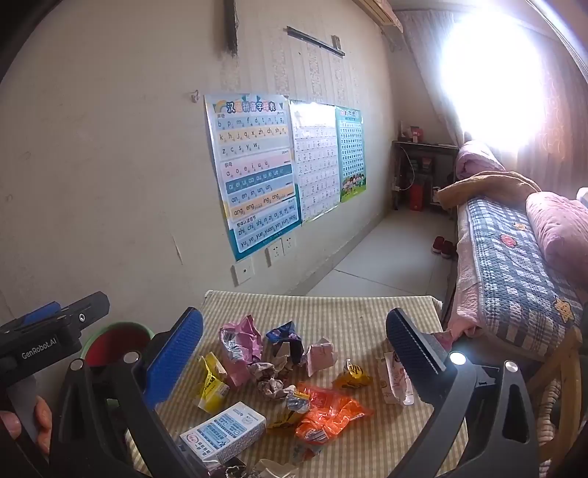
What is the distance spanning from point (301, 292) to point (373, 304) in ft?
2.44

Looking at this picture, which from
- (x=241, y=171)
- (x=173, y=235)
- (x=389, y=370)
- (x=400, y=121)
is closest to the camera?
(x=389, y=370)

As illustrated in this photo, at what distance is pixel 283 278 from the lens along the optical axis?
1.06m

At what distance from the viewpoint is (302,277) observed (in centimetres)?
118.2

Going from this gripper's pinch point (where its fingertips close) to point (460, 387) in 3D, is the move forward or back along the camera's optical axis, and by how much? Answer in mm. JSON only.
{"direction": "back", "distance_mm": 83}

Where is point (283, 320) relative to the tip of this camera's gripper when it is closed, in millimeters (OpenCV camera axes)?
(-24, 116, 332)

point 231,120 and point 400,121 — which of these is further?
point 400,121

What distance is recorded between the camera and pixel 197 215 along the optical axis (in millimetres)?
650

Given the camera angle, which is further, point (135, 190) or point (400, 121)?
point (400, 121)

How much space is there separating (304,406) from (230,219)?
637mm

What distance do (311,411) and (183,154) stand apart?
2.217 feet

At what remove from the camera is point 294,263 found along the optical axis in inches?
43.44

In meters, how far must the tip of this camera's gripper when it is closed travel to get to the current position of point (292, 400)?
0.22

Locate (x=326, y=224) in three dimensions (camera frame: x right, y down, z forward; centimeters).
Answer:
(18.0, -13.2, 125.8)

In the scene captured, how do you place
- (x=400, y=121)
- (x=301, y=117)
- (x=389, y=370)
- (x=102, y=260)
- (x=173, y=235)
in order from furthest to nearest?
(x=400, y=121) → (x=301, y=117) → (x=173, y=235) → (x=102, y=260) → (x=389, y=370)

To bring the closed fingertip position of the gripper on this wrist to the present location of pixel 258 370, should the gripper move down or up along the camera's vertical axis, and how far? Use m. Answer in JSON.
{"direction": "down", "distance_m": 0.137}

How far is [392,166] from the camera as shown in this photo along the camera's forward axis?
2072mm

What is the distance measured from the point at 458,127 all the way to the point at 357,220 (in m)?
1.63

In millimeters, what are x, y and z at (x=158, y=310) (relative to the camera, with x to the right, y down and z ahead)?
(-426, 196, 595)

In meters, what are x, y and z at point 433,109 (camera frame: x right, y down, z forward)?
(1.542, -1.537, 1.799)

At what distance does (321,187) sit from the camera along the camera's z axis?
3.738 feet

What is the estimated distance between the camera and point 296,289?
115.2cm

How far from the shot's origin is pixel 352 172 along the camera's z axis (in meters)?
1.38

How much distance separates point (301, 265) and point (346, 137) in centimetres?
81.0

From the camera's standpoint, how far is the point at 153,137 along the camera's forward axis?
47.1 cm

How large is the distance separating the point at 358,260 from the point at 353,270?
12.6 cm

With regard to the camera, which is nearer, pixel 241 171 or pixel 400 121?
pixel 241 171
